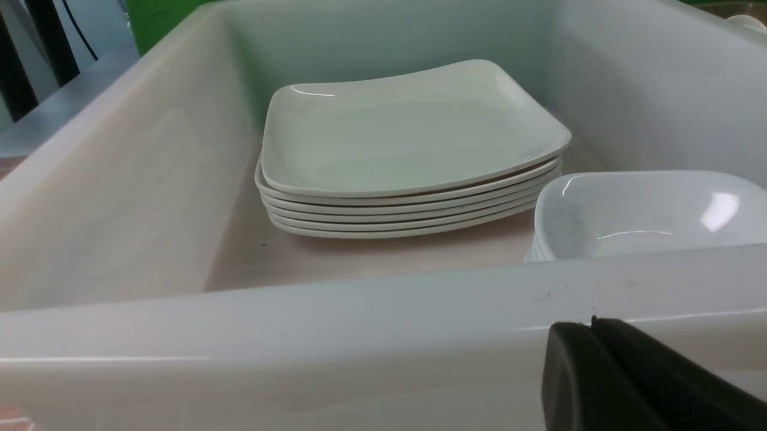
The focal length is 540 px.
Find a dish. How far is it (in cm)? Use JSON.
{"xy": [443, 126], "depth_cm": 49.5}
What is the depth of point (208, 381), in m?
0.144
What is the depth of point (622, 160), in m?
0.449
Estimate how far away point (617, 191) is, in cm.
30.8
